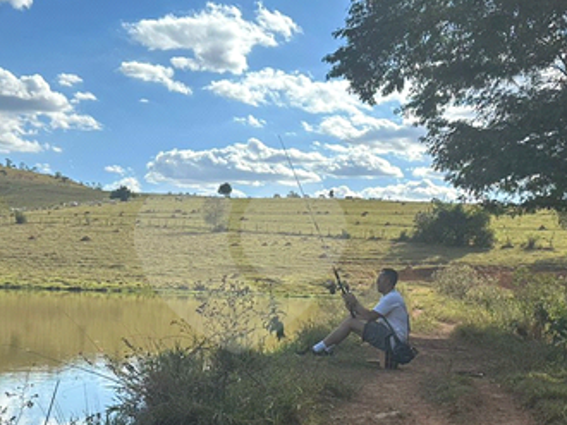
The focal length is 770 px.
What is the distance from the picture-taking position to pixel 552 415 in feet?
20.4

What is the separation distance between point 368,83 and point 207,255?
76.9ft

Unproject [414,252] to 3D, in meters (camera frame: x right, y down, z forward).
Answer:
(6.33, 1.97, 37.77)

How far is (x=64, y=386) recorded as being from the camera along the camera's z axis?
10.5m

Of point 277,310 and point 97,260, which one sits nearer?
point 277,310

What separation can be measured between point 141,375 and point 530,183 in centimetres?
691

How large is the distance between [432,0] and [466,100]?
1.64m

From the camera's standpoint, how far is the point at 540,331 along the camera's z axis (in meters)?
12.5

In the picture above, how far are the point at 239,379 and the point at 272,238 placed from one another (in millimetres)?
36604

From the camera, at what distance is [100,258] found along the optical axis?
1606 inches

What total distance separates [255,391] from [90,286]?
2791 cm

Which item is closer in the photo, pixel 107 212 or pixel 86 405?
pixel 86 405

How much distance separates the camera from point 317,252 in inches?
1474

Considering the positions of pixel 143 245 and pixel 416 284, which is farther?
pixel 143 245

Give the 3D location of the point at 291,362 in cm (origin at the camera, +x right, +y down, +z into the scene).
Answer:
(8, 167, 853)

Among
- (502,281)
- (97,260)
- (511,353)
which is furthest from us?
(97,260)

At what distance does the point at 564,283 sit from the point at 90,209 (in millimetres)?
50494

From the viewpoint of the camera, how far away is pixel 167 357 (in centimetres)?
711

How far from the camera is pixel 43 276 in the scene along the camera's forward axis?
36019 millimetres

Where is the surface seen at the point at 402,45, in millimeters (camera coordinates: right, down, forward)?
(1917, -2677, 12876)

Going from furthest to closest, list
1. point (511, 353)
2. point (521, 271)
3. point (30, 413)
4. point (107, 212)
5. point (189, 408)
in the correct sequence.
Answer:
point (107, 212) → point (521, 271) → point (511, 353) → point (30, 413) → point (189, 408)

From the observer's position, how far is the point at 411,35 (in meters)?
12.4

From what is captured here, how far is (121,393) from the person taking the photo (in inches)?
274
